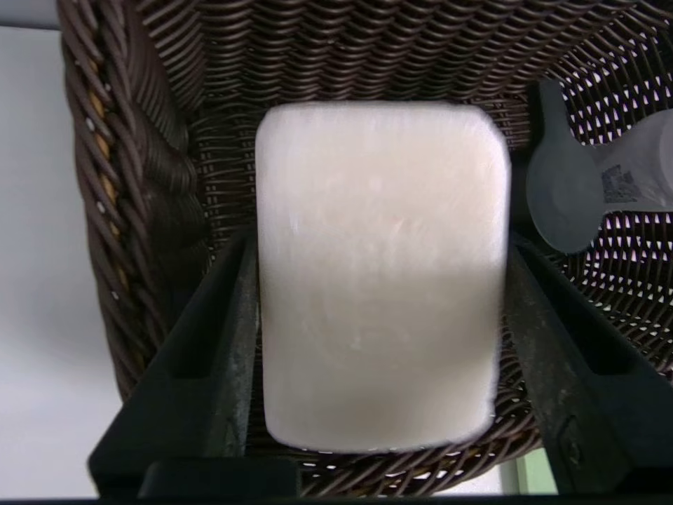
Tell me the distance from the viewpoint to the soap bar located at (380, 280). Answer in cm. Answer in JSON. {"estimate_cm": 14.0}
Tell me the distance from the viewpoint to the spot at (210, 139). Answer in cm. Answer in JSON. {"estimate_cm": 22.3}
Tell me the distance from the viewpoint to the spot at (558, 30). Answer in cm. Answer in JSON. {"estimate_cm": 22.5}
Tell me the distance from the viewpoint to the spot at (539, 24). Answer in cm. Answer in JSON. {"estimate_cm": 21.6}
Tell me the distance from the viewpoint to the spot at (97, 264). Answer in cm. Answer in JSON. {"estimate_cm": 12.1}
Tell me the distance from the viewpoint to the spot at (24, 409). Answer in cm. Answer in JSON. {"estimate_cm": 19.9}
